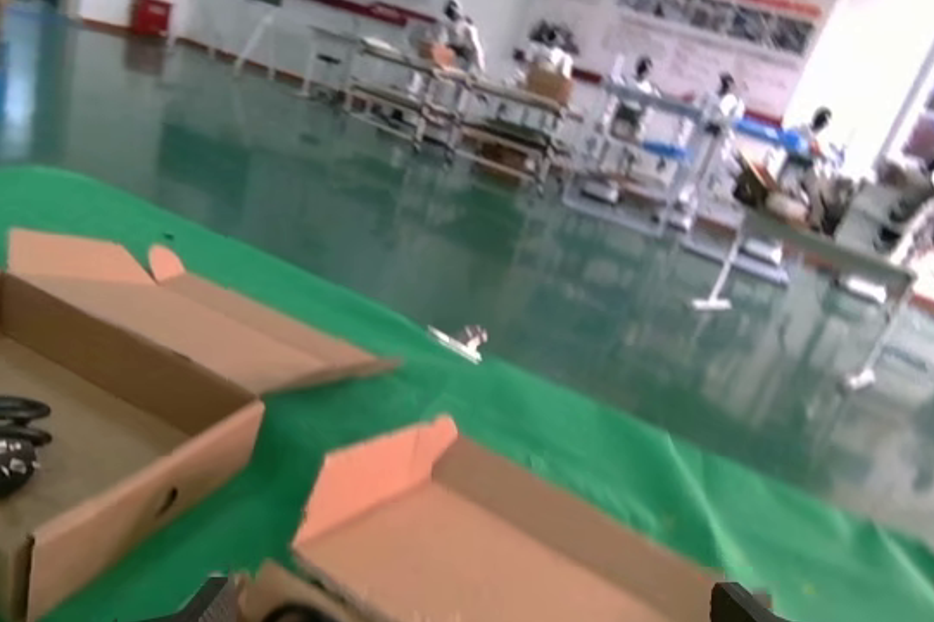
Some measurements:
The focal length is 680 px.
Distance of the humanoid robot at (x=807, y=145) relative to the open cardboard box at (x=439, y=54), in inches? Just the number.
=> 97.1
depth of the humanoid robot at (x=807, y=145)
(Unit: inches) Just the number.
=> 153.9
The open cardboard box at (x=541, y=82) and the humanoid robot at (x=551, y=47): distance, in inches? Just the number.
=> 18.8
